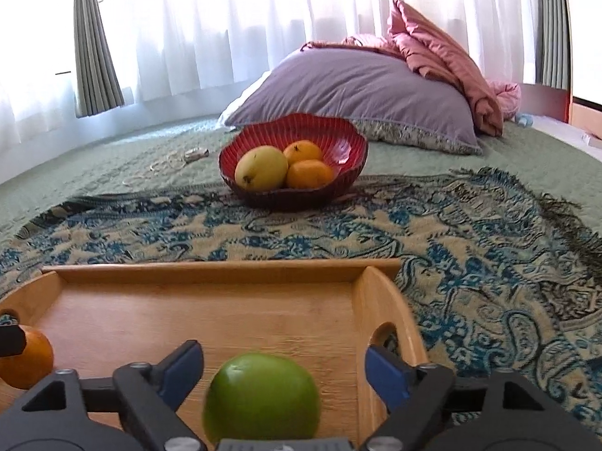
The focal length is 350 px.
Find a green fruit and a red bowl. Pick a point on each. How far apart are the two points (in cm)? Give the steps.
Green fruit: at (259, 396), depth ~ 12.4 cm
Red bowl: at (344, 146), depth ~ 49.7 cm
Offset across the image ~ 24.8 cm
Depth offset = 49.7 - 12.4 = 37.3 cm
Distance = sqrt(offset across the image**2 + depth offset**2) = sqrt(24.8**2 + 37.3**2) = 44.8 cm
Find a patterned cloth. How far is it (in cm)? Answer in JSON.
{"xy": [497, 288], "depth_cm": 25.4}
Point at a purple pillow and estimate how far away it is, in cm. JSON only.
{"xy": [388, 102], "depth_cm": 72.4}
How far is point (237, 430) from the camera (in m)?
0.121
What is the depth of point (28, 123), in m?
1.085
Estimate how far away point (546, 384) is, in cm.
17.1
